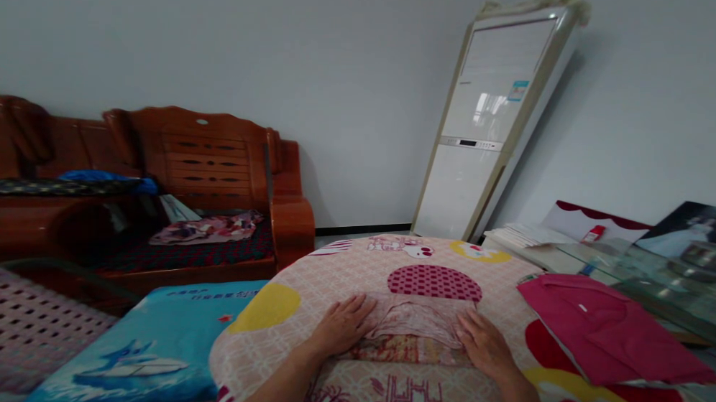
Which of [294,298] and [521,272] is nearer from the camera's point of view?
[294,298]

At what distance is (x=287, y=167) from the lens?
135.3cm

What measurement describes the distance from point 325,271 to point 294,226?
0.384 meters

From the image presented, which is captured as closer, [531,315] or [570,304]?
[570,304]

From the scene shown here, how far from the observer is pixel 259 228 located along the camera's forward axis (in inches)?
46.37

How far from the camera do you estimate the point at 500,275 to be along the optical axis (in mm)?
603

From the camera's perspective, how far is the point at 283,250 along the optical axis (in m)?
0.926

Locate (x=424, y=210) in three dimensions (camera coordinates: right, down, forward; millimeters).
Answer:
(569, 109, 1867)

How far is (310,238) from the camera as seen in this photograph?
0.945m

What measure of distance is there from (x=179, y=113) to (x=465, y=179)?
174.1cm

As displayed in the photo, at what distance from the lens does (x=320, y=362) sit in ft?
1.029

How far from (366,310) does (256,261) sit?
635 mm

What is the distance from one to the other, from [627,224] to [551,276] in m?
0.986

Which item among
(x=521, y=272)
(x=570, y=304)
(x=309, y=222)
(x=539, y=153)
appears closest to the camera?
(x=570, y=304)

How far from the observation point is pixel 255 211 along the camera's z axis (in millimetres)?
1359

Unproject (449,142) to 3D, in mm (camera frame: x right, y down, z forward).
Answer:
(573, -477, 1408)

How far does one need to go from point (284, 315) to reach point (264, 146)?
3.703 ft

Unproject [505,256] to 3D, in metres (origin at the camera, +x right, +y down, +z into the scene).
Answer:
(0.534, 0.265, 0.717)

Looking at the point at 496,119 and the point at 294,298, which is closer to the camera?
the point at 294,298

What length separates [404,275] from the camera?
58.5 centimetres

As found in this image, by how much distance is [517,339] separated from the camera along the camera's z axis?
365mm

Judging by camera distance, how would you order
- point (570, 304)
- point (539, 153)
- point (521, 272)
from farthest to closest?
point (539, 153), point (521, 272), point (570, 304)

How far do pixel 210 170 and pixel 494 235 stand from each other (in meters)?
1.532
